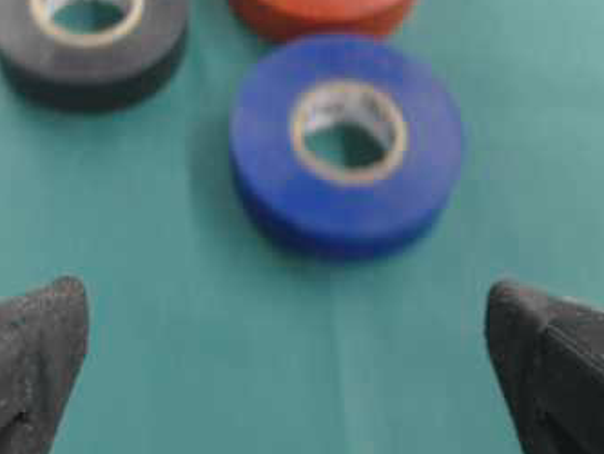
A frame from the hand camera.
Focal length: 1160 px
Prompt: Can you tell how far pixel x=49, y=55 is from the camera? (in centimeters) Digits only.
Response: 37.0

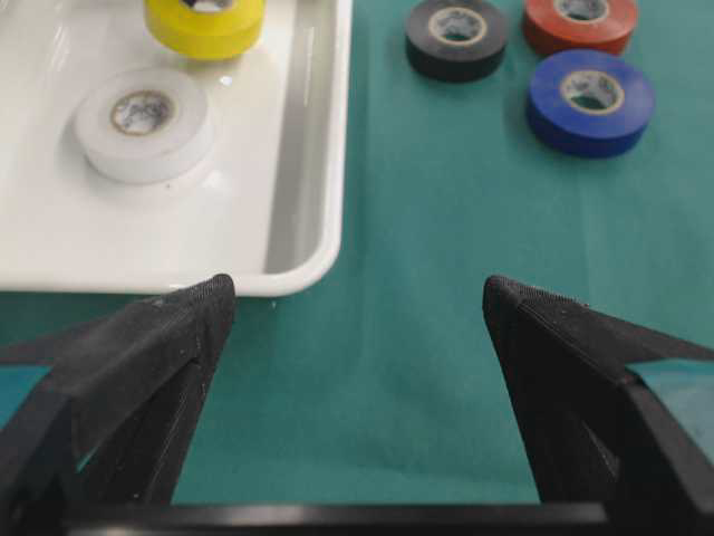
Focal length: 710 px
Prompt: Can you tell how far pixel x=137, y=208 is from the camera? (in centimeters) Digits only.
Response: 40.4

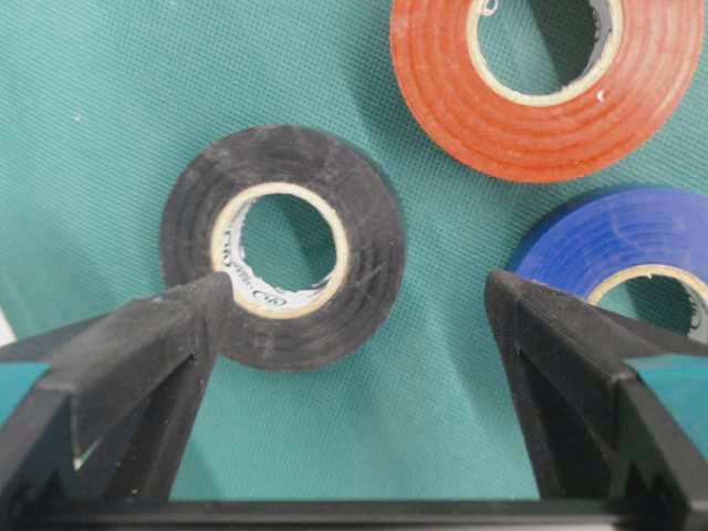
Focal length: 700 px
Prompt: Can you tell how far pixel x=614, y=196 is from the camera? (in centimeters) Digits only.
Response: 17.7

